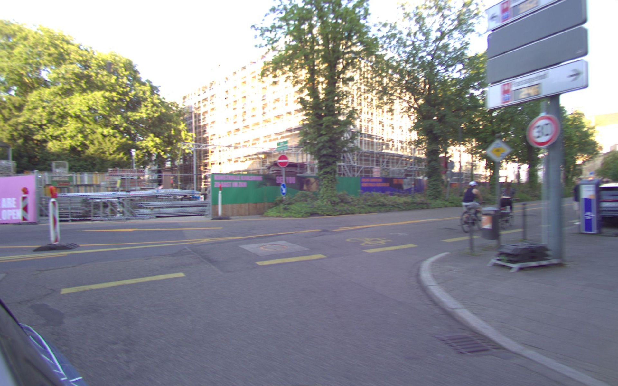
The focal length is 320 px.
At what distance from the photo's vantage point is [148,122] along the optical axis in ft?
135

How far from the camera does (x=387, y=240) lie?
897cm

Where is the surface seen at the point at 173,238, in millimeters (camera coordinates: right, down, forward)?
(-3711, 1285, 9106)

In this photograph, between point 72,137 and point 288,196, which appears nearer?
point 288,196

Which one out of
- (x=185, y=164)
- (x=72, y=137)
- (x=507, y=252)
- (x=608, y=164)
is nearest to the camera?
(x=507, y=252)

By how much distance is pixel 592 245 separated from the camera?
25.4 ft

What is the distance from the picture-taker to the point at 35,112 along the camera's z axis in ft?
109

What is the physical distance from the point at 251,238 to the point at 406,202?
12.4 m

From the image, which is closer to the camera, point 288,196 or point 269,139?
point 288,196

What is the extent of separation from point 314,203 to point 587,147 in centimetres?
4150

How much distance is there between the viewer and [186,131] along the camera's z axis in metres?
50.6

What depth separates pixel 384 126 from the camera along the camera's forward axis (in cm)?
4522

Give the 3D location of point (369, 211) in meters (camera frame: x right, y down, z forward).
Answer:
(3.41, 0.97, 16.71)

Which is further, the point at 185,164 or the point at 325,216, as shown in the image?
the point at 185,164

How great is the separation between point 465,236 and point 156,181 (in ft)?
221

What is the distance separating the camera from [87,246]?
797 centimetres

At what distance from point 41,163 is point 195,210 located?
27.3 m

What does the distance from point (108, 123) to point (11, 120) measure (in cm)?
1028

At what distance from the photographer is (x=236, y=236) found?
9539 millimetres

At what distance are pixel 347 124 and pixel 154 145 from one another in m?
34.3

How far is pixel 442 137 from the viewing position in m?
20.3

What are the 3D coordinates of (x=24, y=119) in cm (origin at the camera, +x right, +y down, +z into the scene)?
(-2851, -724, 3277)

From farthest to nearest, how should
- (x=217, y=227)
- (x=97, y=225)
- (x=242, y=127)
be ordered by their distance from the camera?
(x=242, y=127) → (x=97, y=225) → (x=217, y=227)
